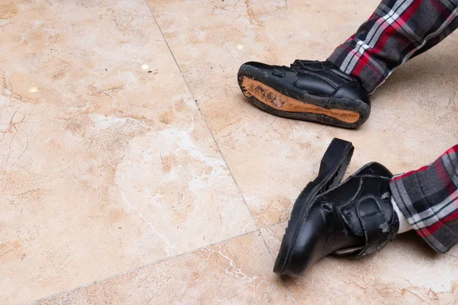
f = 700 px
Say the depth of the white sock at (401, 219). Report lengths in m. 0.973
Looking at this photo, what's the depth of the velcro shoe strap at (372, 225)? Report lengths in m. 0.954
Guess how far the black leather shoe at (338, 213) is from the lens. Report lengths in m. 0.954
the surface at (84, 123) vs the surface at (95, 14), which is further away surface at (95, 14)
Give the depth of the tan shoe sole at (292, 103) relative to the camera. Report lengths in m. 1.147
